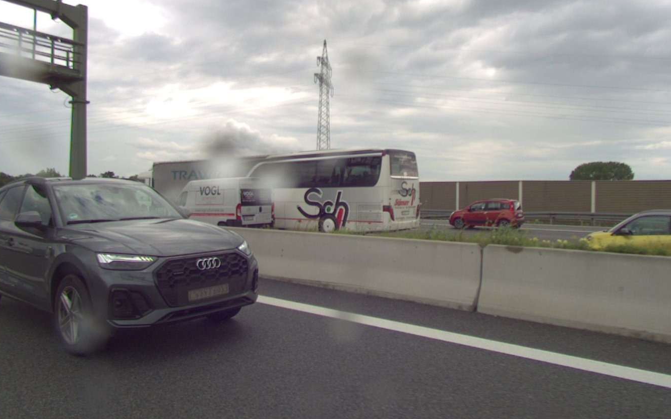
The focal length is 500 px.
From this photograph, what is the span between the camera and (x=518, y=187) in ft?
132

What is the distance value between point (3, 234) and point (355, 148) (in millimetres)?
15214

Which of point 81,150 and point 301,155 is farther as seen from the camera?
point 301,155

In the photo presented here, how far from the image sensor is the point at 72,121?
710 inches

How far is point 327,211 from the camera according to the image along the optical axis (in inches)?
819

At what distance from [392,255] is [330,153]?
14.1 m

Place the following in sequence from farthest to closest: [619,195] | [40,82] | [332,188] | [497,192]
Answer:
[497,192], [619,195], [332,188], [40,82]

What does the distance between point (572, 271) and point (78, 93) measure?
17.8 metres

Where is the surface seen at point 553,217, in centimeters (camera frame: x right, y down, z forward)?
(1257, 43, 2991)

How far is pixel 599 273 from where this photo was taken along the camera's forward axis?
18.3ft

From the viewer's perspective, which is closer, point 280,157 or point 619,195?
point 280,157

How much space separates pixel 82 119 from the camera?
18.0m

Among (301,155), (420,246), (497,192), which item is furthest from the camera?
(497,192)

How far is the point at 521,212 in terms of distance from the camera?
2425cm

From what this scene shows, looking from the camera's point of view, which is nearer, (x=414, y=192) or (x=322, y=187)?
(x=414, y=192)

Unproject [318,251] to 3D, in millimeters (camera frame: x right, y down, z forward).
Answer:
(-266, 633, 7967)

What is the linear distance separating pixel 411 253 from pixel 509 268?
1331 mm

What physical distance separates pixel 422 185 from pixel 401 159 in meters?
1.37

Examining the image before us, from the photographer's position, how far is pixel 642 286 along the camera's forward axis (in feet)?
17.5

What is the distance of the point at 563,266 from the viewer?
227 inches

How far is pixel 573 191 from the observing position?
38340 millimetres

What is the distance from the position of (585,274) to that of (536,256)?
1.73 feet

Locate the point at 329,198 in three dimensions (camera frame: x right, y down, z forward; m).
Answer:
(-0.24, -0.44, 20.71)
